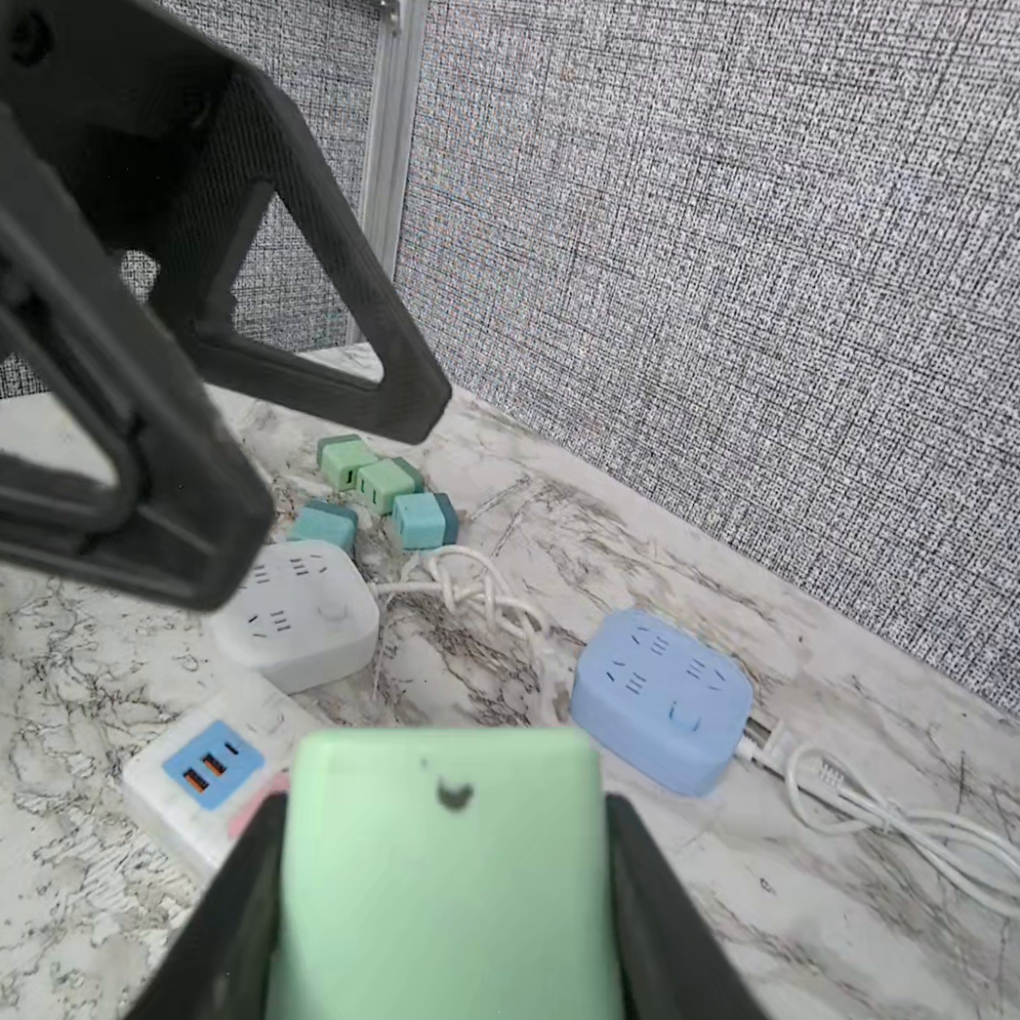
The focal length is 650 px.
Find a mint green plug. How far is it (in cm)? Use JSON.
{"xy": [444, 958], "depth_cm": 7.1}
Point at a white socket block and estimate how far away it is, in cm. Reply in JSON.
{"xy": [295, 625], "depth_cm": 40.1}
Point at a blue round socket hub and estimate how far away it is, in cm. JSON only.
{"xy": [659, 698], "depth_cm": 40.2}
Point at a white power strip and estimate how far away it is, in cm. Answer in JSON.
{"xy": [203, 775], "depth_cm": 30.8}
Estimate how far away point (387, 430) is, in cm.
13.8
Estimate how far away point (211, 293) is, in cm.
14.2
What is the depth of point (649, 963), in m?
0.069
